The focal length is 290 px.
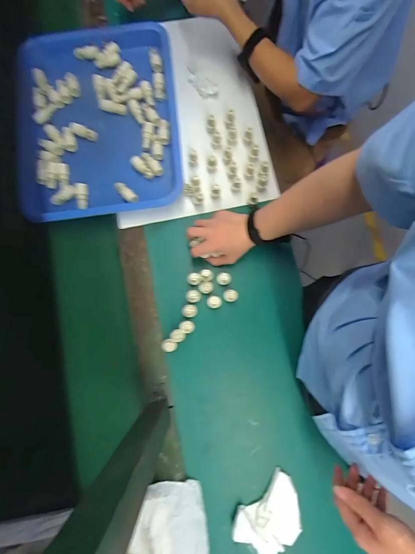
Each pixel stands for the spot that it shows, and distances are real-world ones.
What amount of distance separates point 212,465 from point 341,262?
1.17 meters

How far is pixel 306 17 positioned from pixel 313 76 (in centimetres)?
9.8

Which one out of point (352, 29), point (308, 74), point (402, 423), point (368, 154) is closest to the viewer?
point (402, 423)

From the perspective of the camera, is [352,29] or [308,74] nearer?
[352,29]

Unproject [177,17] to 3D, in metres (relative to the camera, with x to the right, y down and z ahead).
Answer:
(-0.073, -0.626, 0.704)

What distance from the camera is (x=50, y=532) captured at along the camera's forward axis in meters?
0.51

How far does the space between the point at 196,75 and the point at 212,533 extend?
0.94m

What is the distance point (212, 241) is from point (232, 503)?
0.49 m

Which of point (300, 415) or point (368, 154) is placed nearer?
point (368, 154)

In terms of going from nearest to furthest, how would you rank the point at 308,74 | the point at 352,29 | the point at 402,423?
1. the point at 402,423
2. the point at 352,29
3. the point at 308,74

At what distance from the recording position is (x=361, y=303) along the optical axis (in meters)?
0.36

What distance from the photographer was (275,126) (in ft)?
2.58

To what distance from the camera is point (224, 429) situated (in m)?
0.56

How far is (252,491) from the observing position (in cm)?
54.3

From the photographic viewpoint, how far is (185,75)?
670mm

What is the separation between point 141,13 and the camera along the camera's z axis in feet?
2.34

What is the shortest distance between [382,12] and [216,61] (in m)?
0.35

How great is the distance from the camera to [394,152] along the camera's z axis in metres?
0.26

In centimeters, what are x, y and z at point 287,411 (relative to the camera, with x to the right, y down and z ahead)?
(15.6, 26.0, 56.5)

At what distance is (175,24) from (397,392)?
87.5 cm

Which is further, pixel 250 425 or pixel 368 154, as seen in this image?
pixel 250 425

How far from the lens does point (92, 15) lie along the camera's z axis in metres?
0.71

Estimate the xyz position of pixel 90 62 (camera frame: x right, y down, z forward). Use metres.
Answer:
(-0.270, -0.495, 0.676)
